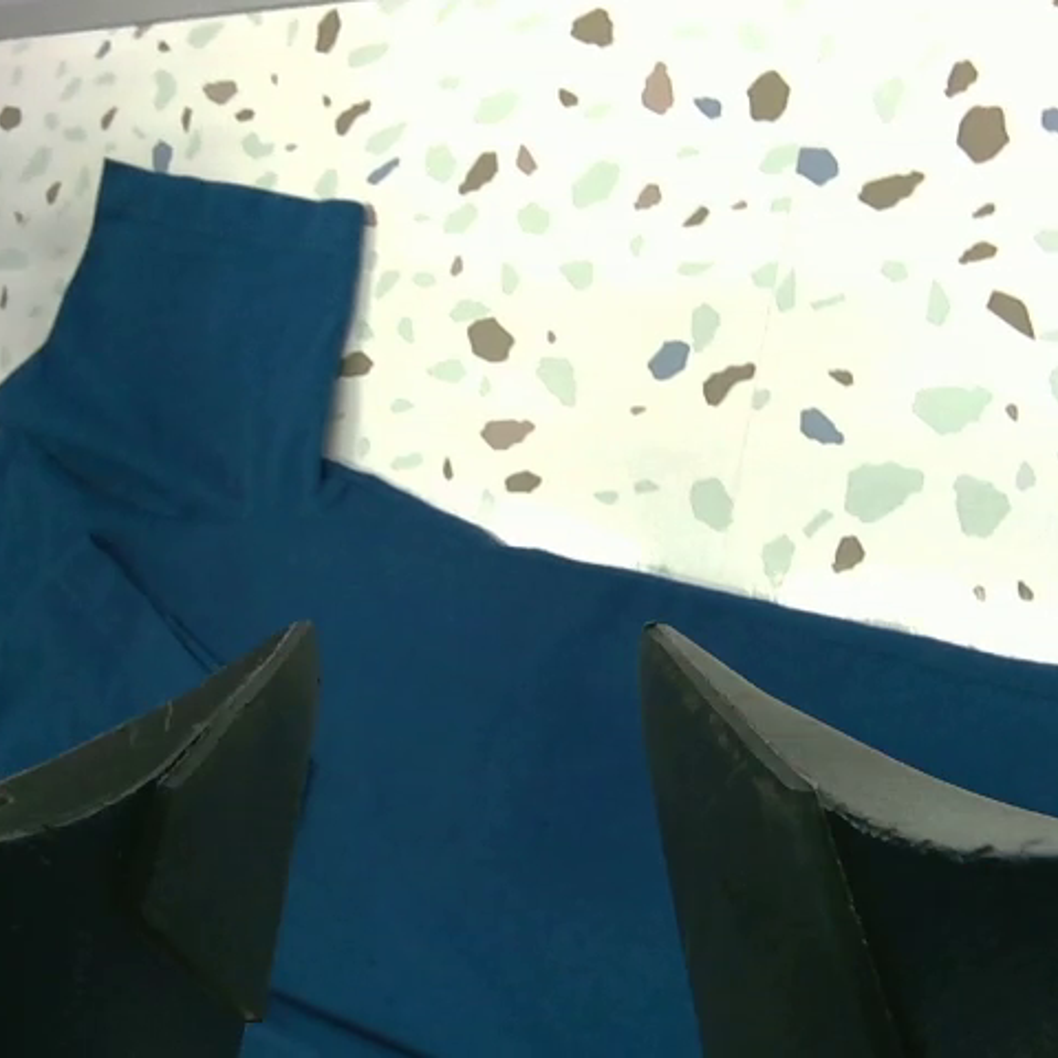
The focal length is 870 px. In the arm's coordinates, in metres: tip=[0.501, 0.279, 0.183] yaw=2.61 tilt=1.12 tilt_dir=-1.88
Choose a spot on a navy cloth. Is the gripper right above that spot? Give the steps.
Navy cloth: at (159, 516)
Spot straight below the gripper: (671, 680)
Error right in the picture: about -0.222 m
Error up in the picture: about 0.074 m
Picture right, in the arm's axes = (cos(yaw), sin(yaw)) = (cos(2.61), sin(2.61)) = (-0.862, 0.507)
Picture up, in the arm's axes = (-sin(yaw), cos(yaw)) = (-0.507, -0.862)
Move = error right * picture right + error up * picture up = -0.222 * (-0.862, 0.507) + 0.074 * (-0.507, -0.862) = (0.154, -0.176) m
Target = tip + move = (0.501, 0.279) + (0.154, -0.176) = (0.655, 0.103) m
Length of the move = sqrt(0.154^2 + (-0.176)^2) = 0.234 m
Lined up (within 0.02 m)? 0.234 >= 0.02, so no
